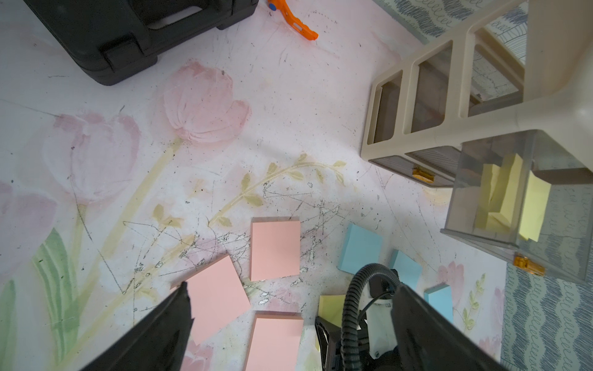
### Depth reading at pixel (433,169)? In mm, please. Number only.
343

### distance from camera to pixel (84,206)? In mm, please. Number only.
231

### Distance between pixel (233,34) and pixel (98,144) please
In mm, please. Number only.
223

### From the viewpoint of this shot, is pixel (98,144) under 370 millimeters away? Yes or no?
yes

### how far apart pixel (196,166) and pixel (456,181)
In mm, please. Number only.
321

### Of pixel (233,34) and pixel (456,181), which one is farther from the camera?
pixel (233,34)

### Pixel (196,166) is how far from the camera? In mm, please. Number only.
279

